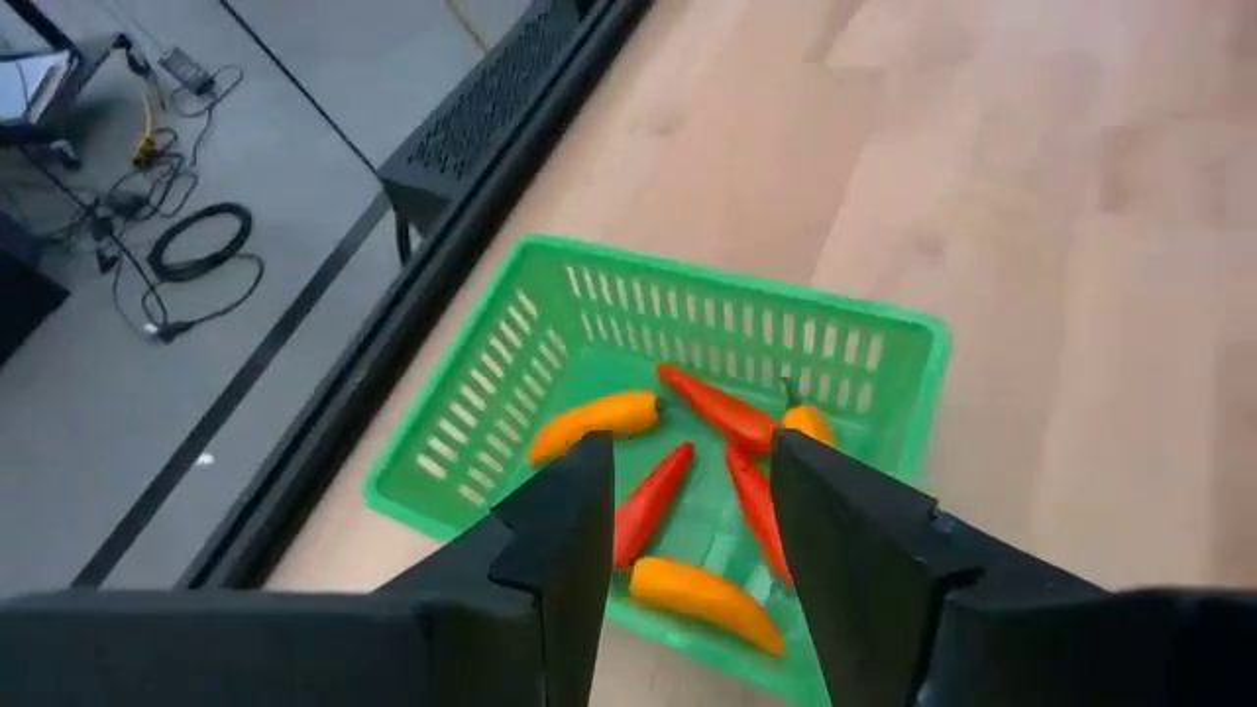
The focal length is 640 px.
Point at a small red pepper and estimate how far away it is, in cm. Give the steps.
Pixel: (753, 489)
Edges: (739, 447), (780, 578)
Apparent size = √((780 − 739)² + (578 − 447)²) = 137 px
Physical size ≈ 4.6 cm
Depth = focal length × physical size ÷ apparent size = 640 × 4.6 ÷ 137 = 21.5 cm
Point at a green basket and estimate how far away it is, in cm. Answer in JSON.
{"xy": [596, 311], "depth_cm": 25.0}
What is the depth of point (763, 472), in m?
0.222
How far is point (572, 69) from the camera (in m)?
0.356
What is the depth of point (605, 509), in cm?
8.9
